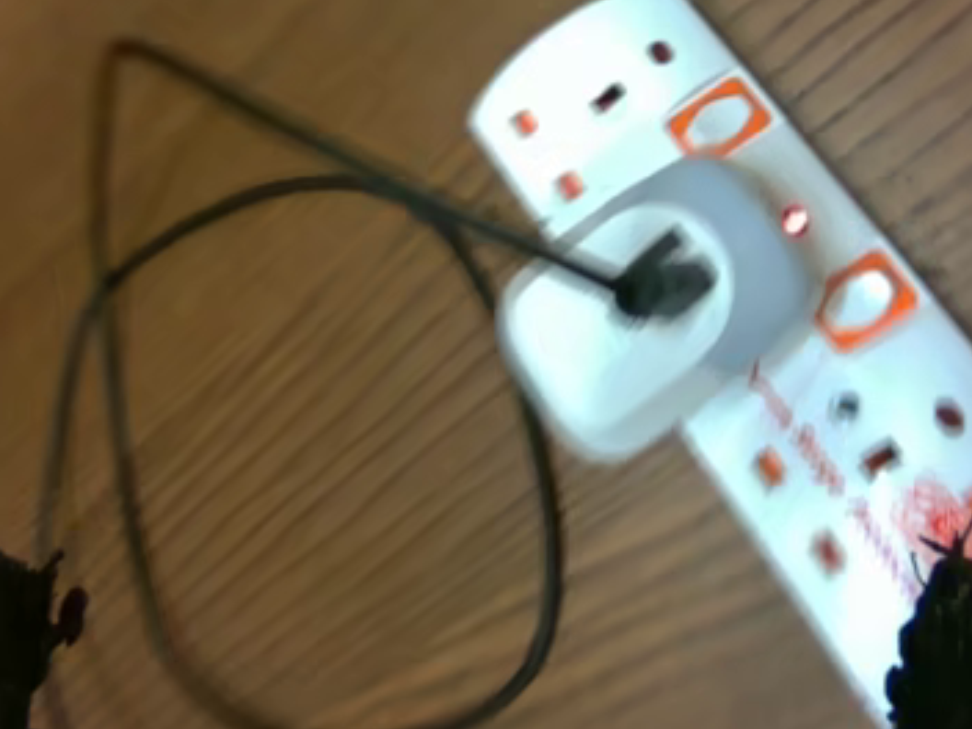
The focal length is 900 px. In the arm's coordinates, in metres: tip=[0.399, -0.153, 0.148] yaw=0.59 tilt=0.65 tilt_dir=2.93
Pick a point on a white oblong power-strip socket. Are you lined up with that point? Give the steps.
White oblong power-strip socket: at (871, 443)
Where the gripper would land, going straight down: (749, 430)
Error right in the image ≈ 0.027 m
Error up in the image ≈ -0.001 m
Image right, in the arm's axes = (cos(yaw), sin(yaw)) = (cos(0.59), sin(0.59)) = (0.831, 0.556)
Image up, in the arm's axes = (-sin(yaw), cos(yaw)) = (-0.556, 0.831)
Move = error right × image right + error up × image up = 0.027 × (0.831, 0.556) + (-0.001) × (-0.556, 0.831) = (0.023, 0.014) m
Goal = tip + move = (0.399, -0.153) + (0.023, 0.014) = (0.422, -0.139) m
Distance to move = √(0.023² + 0.014²) = 0.027 m
Lined up (within 0.02 m)? 0.027 ≥ 0.02, so no
